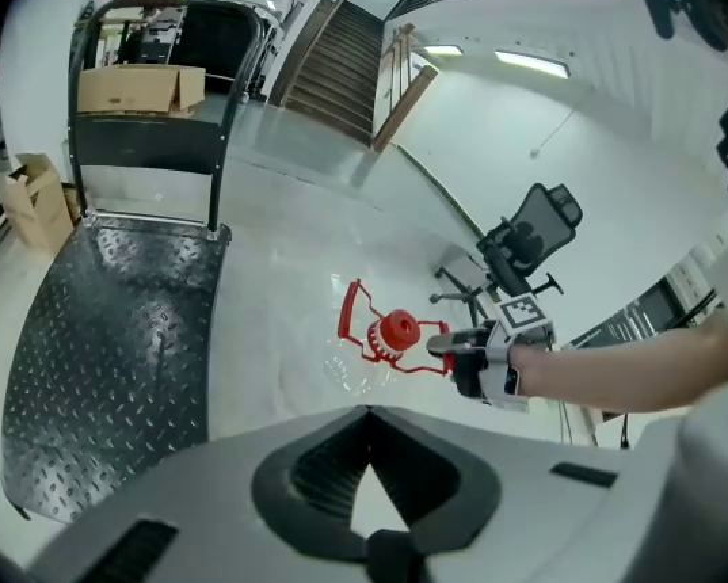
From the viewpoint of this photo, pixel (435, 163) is 3229 mm away.
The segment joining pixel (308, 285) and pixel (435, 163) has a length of 3549 mm.
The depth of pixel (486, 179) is 2428 mm.
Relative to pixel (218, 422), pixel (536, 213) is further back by 710 mm.
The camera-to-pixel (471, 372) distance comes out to 280 mm.
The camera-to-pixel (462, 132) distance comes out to 2754 mm.
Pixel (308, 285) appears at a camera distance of 955 mm.
